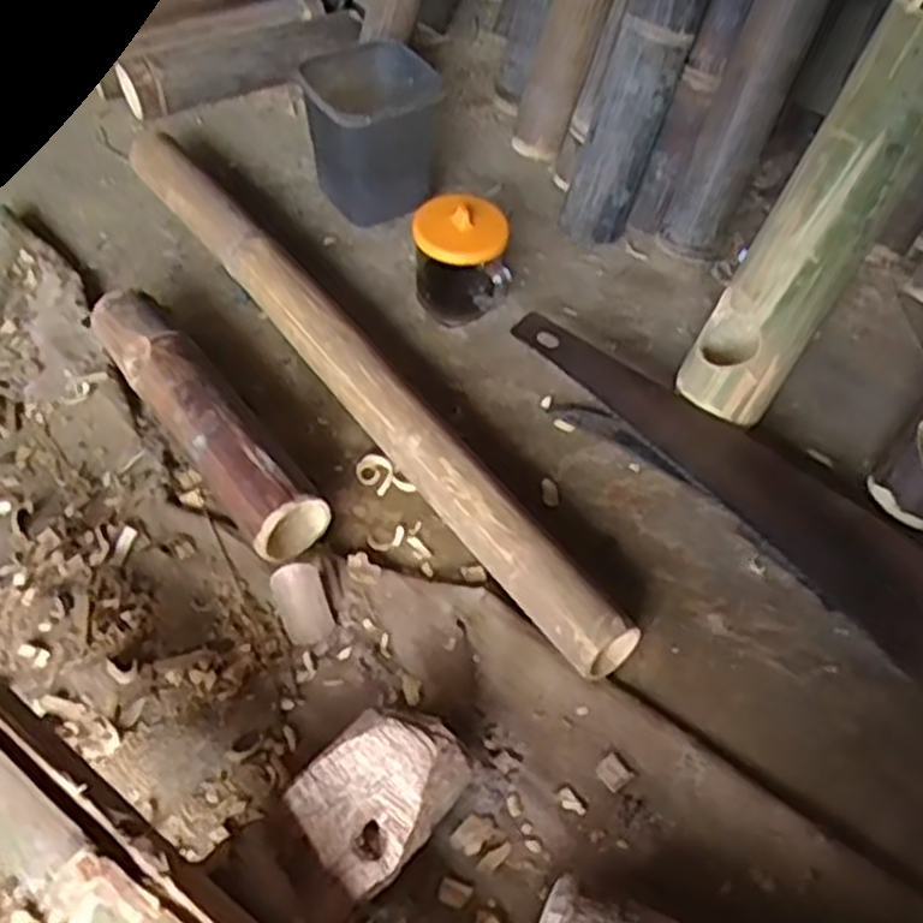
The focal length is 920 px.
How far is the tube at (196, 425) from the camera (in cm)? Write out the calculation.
Opposite edges: (102, 297), (309, 549)
Physical size ≈ 24.3 cm
Apparent size = √((309 − 102)² + (549 − 297)²) = 326 px
Distance = focal length × physical size / apparent size = 920 × 24.3 / 326 = 68.6 cm
